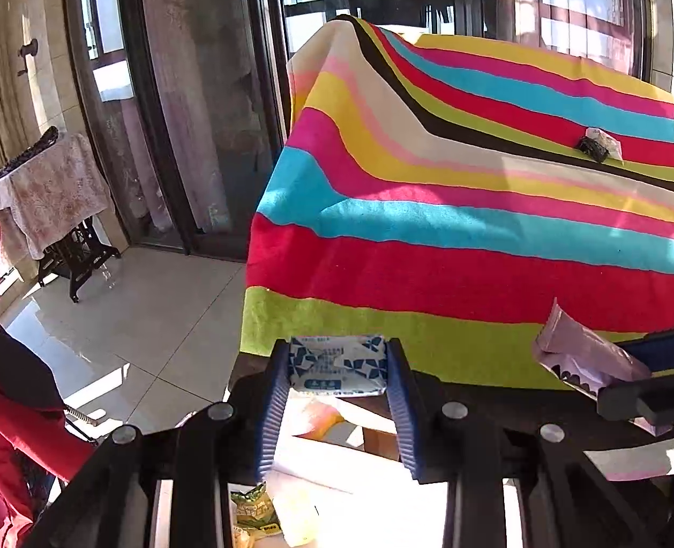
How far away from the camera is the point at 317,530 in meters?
0.26

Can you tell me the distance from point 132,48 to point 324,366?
1.39 m

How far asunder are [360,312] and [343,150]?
0.562ft

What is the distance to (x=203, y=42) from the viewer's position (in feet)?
3.21

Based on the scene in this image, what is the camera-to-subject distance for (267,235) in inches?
9.22

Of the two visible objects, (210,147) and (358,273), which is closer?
(358,273)

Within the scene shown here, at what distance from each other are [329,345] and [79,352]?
4.813ft

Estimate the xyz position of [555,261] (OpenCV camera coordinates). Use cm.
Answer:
(15.7, -0.8, 20.0)

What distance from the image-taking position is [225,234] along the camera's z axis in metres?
1.48

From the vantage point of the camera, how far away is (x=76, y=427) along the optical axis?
70.6cm

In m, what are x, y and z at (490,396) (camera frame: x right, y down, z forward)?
(0.072, 0.058, 0.135)

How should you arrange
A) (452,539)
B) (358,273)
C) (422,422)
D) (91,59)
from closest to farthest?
(452,539) < (422,422) < (358,273) < (91,59)

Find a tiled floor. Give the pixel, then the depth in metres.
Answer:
[153,312], 1.205 metres

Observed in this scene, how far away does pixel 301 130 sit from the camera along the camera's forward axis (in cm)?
26.0

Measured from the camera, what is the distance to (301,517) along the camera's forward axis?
267 mm

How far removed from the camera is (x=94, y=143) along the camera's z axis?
49.33 inches

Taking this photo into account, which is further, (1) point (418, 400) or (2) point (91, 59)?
(2) point (91, 59)

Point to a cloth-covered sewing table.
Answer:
(51, 194)

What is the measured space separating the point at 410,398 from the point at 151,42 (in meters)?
1.49

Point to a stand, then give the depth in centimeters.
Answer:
(80, 258), 134.2 centimeters

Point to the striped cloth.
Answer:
(474, 216)
